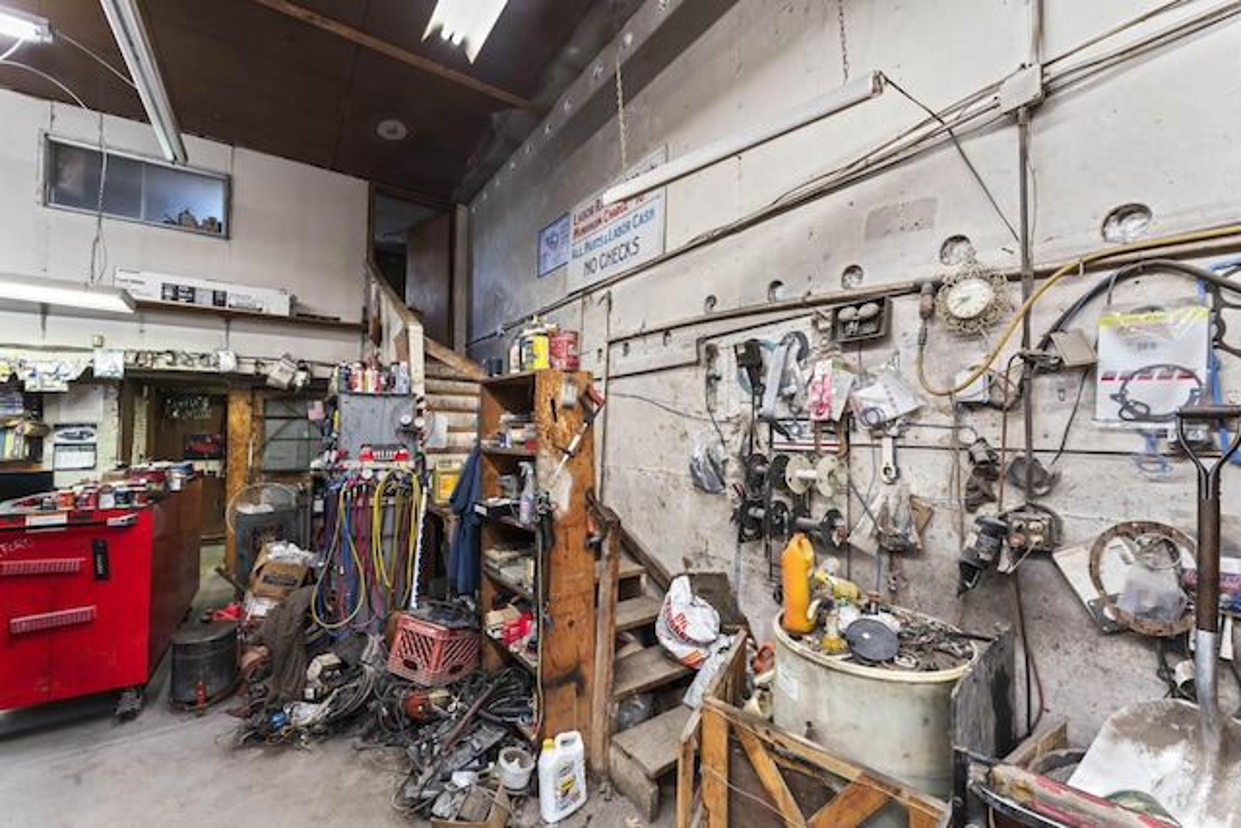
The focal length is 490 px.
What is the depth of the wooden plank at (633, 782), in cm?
208.6
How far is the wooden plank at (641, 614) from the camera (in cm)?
280.5
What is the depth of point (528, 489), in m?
2.38
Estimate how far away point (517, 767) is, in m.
2.10
